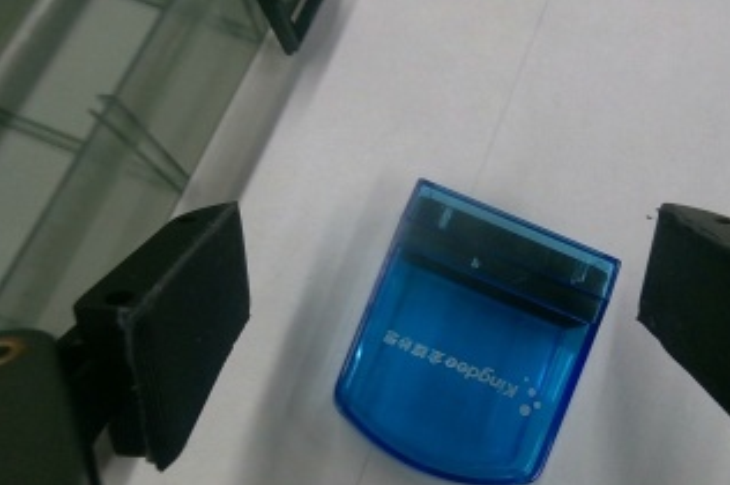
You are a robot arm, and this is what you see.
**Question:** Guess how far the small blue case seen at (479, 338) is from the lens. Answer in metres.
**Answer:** The camera is 0.109 metres from the small blue case seen at (479, 338).

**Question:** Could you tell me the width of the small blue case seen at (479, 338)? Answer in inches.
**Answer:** Around 1.9 inches across.

